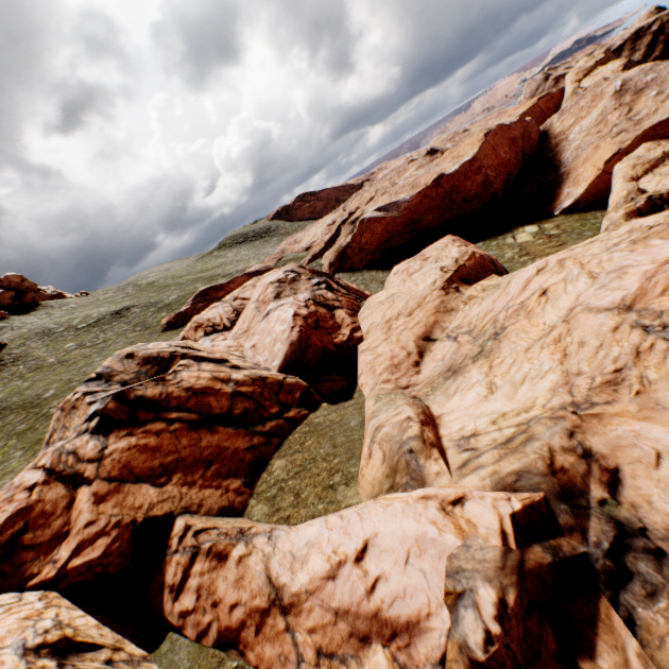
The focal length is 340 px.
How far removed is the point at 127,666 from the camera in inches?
417

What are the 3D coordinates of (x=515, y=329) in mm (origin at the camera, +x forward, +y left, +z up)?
(16511, -8784, 249)

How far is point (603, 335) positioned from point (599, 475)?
17.9 feet

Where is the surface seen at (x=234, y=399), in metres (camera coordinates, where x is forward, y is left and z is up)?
(19.14, 5.66, -3.66)

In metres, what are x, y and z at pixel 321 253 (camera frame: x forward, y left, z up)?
(49.89, 1.95, 11.98)

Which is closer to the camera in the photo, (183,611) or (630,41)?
(183,611)

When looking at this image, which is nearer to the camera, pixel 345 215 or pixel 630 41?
pixel 345 215

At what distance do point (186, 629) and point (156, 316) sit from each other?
42.7 meters

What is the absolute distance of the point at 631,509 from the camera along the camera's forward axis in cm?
966

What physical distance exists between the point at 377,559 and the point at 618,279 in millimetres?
13626

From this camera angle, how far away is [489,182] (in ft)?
145

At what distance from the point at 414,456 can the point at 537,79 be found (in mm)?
97263

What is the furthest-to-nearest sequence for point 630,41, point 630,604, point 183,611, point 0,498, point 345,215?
1. point 630,41
2. point 345,215
3. point 0,498
4. point 183,611
5. point 630,604

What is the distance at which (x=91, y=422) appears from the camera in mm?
16469

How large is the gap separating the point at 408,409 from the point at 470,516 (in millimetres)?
5501

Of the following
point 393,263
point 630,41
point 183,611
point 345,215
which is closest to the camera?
point 183,611

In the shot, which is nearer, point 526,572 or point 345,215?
point 526,572

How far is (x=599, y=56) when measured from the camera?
2387 inches

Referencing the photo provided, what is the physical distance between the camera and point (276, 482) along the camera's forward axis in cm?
1642

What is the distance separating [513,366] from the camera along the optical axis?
49.9 ft

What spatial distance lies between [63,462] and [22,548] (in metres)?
3.28

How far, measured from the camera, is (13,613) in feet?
35.5

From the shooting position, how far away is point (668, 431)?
10.4 meters
